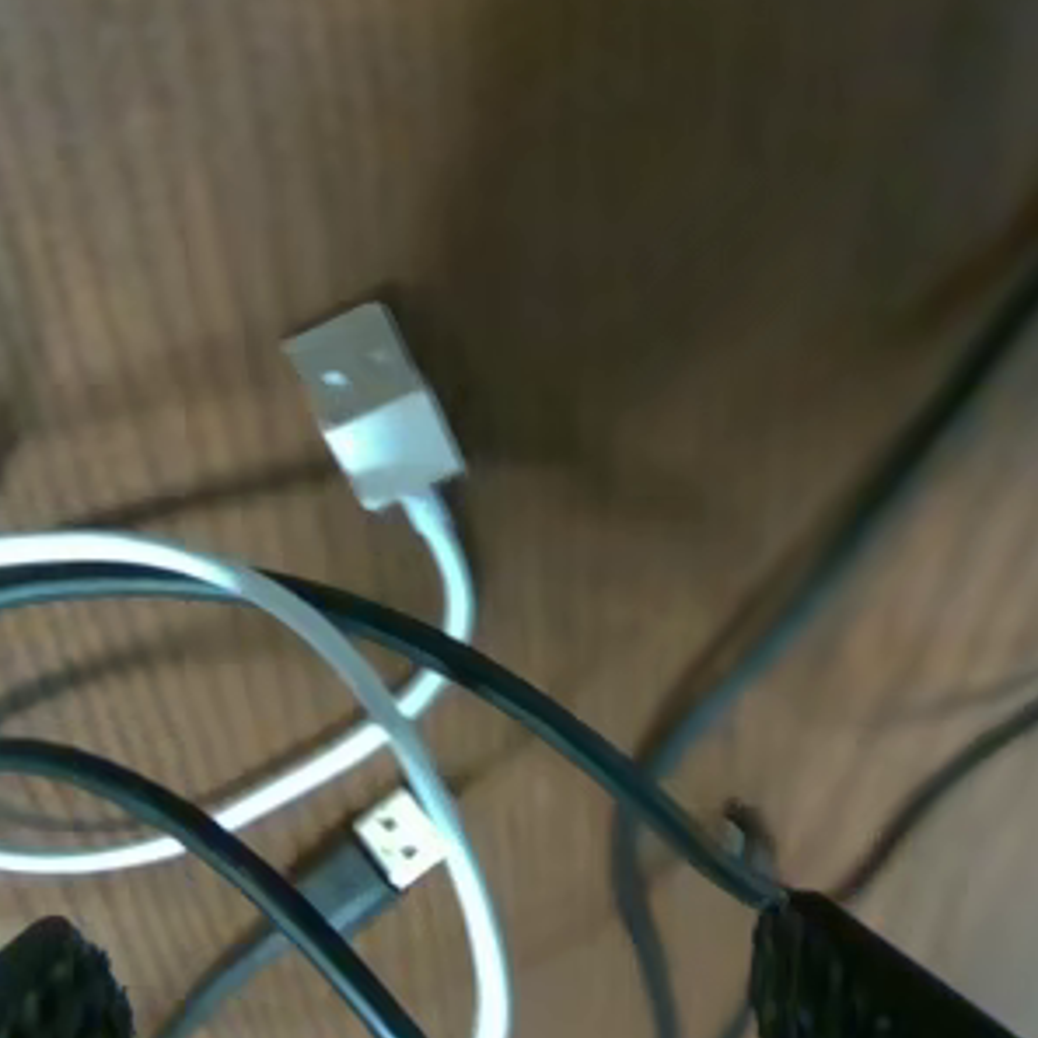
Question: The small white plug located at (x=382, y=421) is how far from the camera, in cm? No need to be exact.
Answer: The range from the camera to the small white plug located at (x=382, y=421) is 14 centimetres.

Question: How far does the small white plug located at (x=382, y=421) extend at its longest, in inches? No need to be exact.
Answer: The estimate for the length of the small white plug located at (x=382, y=421) is 1 inch.

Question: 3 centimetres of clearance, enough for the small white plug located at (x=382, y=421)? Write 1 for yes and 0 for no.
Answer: 1

